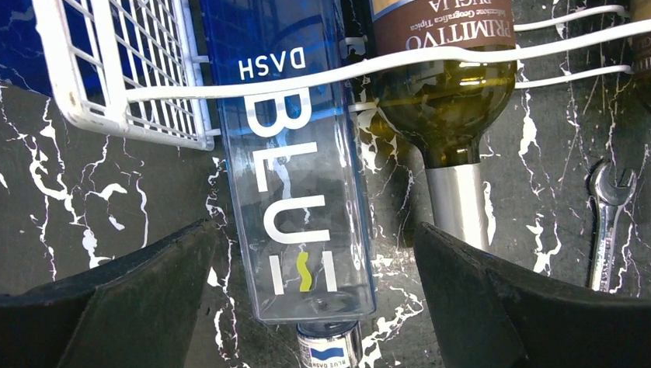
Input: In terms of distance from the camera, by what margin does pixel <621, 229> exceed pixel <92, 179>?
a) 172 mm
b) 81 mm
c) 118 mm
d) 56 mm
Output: d
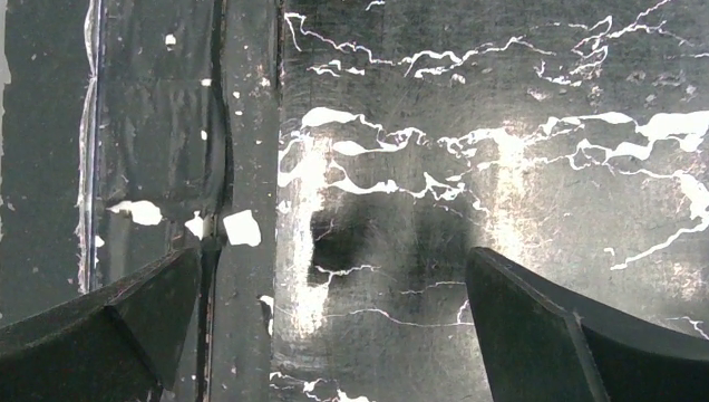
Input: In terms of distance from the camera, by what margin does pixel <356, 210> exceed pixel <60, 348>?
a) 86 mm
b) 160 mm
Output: b
